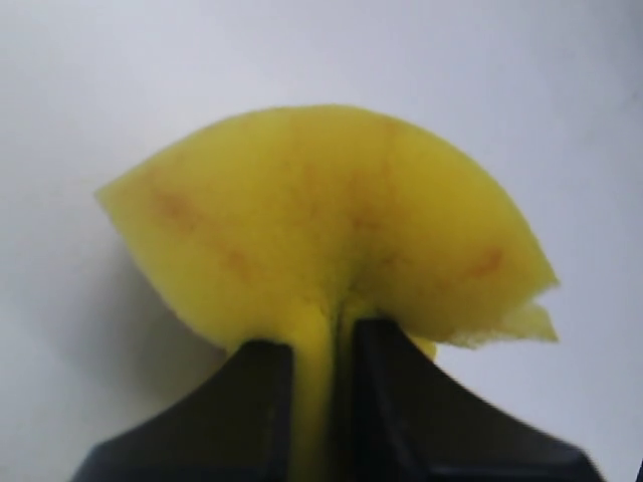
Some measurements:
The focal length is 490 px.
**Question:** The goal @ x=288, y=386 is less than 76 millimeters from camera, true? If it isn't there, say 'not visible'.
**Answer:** not visible

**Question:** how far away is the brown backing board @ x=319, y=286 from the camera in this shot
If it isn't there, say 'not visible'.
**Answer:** not visible

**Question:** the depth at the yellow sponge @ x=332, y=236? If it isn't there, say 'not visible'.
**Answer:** Approx. 103 millimeters.

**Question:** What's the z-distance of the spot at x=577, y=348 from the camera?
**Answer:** Approx. 238 millimeters.

